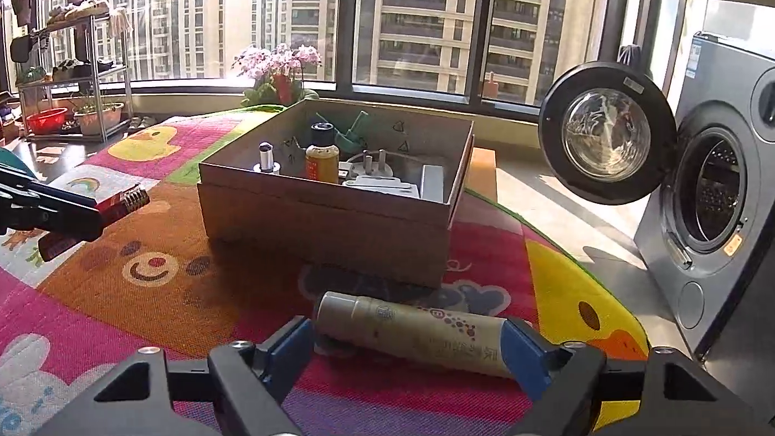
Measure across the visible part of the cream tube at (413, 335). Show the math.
Physical span: about 3.0 cm
Edges: (410, 359), (418, 308)
Span in the image = sqrt((418 - 410)^2 + (359 - 308)^2) = 52 px
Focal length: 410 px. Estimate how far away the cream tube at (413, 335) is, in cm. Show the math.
Distance from the camera = focal length * physical span / span in the image = 410 * 3.0 / 52 = 23.7 cm
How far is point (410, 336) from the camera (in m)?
0.23
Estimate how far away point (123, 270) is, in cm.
27.8
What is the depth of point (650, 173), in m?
1.23
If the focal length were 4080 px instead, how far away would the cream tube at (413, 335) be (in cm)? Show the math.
Distance from the camera = focal length * physical span / span in the image = 4080 * 3.0 / 52 = 235.4 cm
